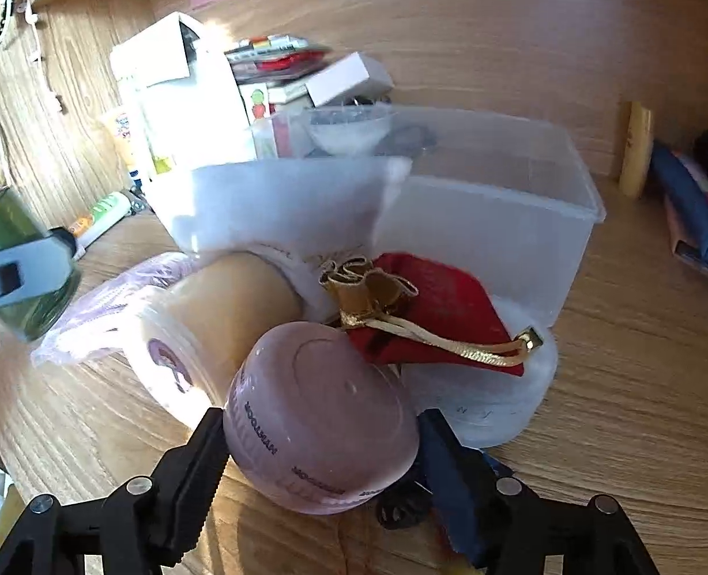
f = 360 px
Q1. How much is the distance from the red drawstring pouch at (431, 314) to the round pink jar at (322, 406) in centimetres?
A1. 5.0

Q2. Does point (546, 291) or the white cloth at (287, 204) sit farther from the camera?
A2. point (546, 291)

Q3. How far do you reckon the cream roll at (223, 302) is from the white cloth at (287, 204) in centimetres?
A3. 4.7

Q4. What's the distance to the cream roll at (223, 302) from the camera position in centimetres?
A4. 13.8

Q5. Find the distance between the red drawstring pouch at (431, 314) and the camera. Use centimetres.
A5. 11.8

Q6. From the camera, how far is the round pink jar at (322, 406) in centimetres?
A6. 9.1

Q7. How far off is point (132, 129) from whoever took this picture in centimetres?
A7. 37.0

Q8. So how far away from us is point (566, 75) in this picture in centimetres?
A8. 28.4

